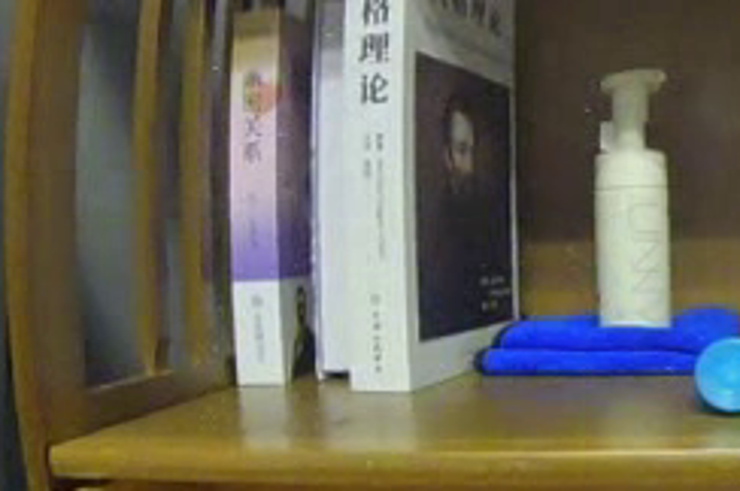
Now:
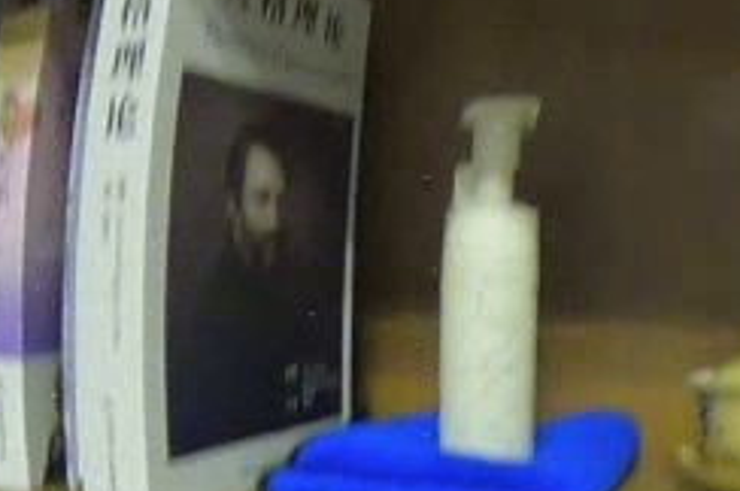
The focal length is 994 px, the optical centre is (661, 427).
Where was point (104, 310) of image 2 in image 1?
[371, 232]
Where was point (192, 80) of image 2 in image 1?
[421, 61]
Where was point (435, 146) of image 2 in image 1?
[575, 107]
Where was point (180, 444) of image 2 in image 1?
[426, 329]
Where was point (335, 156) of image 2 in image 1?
[500, 117]
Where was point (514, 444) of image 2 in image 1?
[661, 322]
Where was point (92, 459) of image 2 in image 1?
[360, 343]
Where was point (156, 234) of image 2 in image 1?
[405, 176]
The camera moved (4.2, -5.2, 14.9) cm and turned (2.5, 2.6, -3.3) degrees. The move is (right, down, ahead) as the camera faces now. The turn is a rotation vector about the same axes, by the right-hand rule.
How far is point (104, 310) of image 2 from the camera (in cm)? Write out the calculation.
Same point in image 1: (371, 232)
Lens distortion: too large to triangulate
Depth by eye ≈ 31.7 cm
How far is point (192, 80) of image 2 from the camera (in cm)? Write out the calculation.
Same point in image 1: (421, 61)
Lens distortion: too large to triangulate
Depth by eye ≈ 32.0 cm
